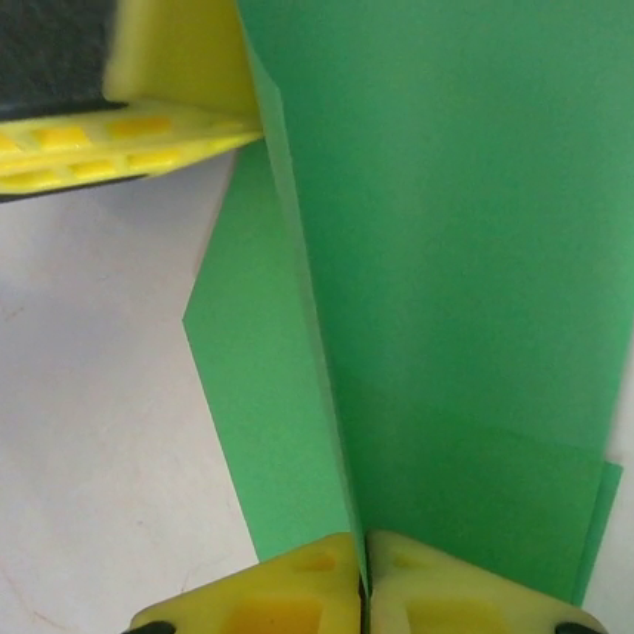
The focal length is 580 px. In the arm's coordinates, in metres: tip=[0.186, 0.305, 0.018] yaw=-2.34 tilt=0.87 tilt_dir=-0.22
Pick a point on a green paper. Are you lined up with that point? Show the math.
Green paper: pixel (470, 154)
Spot straight below the gripper: (392, 558)
Error right in the picture ≈ 0.019 m
Error up in the picture ≈ 0.071 m
Picture right, in the arm's axes = (cos(yaw), sin(yaw)) = (cos(-2.34), sin(-2.34)) = (-0.696, -0.718)
Picture up, in the arm's axes = (-sin(yaw), cos(yaw)) = (0.718, -0.696)
Move = error right × picture right + error up × picture up = 0.019 × (-0.696, -0.718) + 0.071 × (0.718, -0.696) = (0.038, -0.063) m
New position = tip + move = (0.186, 0.305) + (0.038, -0.063) = (0.224, 0.242) m
Length of the move = √(0.038² + (-0.063)²) = 0.074 m
Lined up (within 0.02 m)? 0.074 ≥ 0.02, so no
